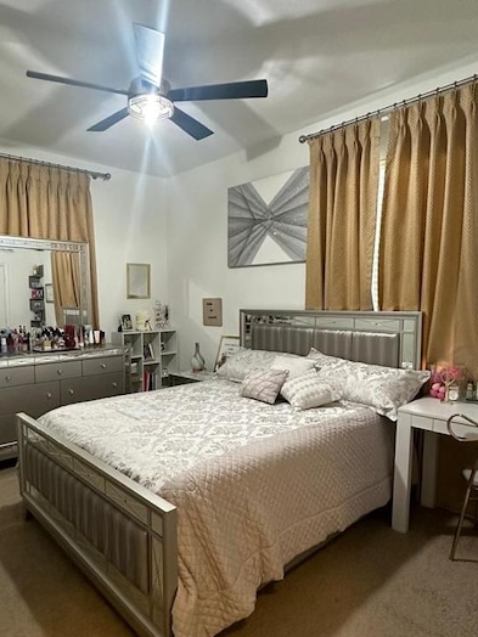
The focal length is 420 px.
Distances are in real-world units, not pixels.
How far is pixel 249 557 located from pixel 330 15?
2677 mm

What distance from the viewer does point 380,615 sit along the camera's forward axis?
6.32 feet

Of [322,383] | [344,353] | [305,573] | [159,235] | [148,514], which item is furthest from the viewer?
[159,235]

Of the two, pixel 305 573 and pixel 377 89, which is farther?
pixel 377 89

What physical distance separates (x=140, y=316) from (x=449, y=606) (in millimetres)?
3613

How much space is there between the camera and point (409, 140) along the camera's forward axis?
3138 millimetres

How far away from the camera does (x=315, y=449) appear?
7.19ft

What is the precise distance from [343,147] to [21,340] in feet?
10.2

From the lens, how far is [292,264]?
390 cm

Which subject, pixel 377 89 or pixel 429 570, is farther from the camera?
pixel 377 89

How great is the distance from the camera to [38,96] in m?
2.92

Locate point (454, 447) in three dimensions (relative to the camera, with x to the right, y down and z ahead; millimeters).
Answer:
(1399, 869, 2965)

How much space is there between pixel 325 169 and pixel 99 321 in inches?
104

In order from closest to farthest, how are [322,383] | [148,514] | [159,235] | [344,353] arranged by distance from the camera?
[148,514], [322,383], [344,353], [159,235]

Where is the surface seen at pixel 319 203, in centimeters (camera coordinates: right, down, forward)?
(62, -92, 358)

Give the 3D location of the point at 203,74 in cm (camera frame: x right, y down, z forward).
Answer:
(-25, -156, 279)

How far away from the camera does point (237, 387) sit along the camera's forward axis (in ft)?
10.9

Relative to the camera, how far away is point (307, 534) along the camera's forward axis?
2085mm

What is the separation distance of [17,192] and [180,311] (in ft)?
6.97

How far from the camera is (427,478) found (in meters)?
3.00

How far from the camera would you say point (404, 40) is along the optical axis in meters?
2.64

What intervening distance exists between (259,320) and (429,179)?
1745 millimetres

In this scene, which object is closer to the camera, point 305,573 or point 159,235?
point 305,573
